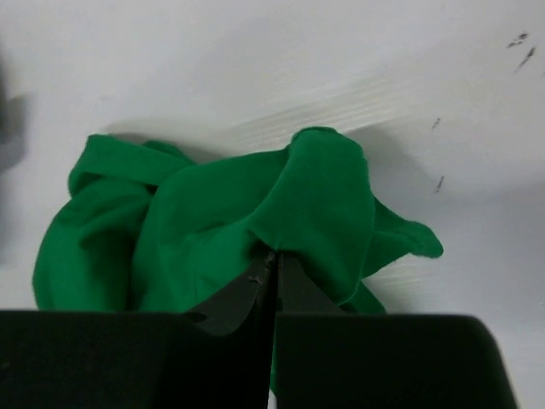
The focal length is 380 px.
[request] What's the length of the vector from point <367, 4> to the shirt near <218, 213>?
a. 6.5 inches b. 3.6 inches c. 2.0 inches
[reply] a
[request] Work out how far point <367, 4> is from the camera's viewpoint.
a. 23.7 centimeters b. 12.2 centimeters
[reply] a
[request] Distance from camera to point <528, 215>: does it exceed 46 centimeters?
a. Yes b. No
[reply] b
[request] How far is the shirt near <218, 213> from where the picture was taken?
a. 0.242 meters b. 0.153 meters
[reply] a
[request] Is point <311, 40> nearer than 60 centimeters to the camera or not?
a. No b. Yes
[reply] b
